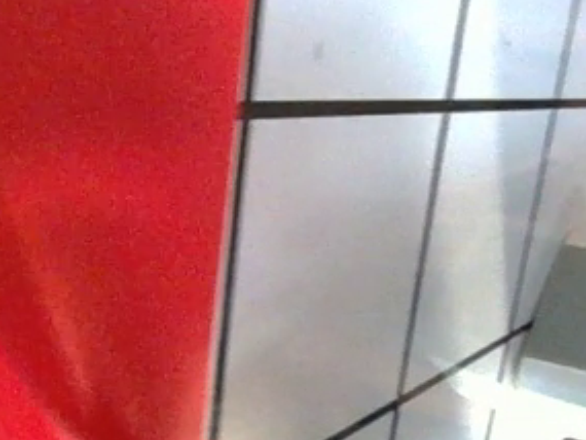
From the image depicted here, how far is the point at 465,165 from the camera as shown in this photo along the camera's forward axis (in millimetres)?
281

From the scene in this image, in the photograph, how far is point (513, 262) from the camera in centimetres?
34.4

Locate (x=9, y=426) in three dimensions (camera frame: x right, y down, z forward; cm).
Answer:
(-5.0, 3.7, 13.9)

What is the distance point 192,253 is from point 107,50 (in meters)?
0.049

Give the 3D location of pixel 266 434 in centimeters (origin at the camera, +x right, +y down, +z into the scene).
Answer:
(-0.7, 5.7, 21.4)

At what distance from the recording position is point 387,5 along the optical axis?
216 millimetres

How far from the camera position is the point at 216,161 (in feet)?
0.561

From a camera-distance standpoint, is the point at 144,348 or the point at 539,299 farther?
the point at 539,299

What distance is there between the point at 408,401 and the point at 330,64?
138 millimetres

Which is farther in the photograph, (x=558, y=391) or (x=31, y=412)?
(x=558, y=391)

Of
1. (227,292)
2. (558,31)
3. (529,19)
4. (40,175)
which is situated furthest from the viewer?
(558,31)

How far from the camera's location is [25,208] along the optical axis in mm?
133

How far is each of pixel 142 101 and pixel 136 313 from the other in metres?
0.042

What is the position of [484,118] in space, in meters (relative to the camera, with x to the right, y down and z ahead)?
(0.064, -0.034, 0.285)

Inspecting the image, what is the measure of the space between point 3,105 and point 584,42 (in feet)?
0.944

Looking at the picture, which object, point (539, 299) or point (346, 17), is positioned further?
point (539, 299)

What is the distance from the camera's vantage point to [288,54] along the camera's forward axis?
18.6cm

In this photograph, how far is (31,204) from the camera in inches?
5.27

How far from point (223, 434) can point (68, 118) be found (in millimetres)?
95

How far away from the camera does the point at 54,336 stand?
14.3 centimetres

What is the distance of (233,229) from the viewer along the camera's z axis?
7.19 inches

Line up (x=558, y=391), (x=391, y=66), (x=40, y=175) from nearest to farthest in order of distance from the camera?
1. (x=40, y=175)
2. (x=391, y=66)
3. (x=558, y=391)

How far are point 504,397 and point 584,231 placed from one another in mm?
97
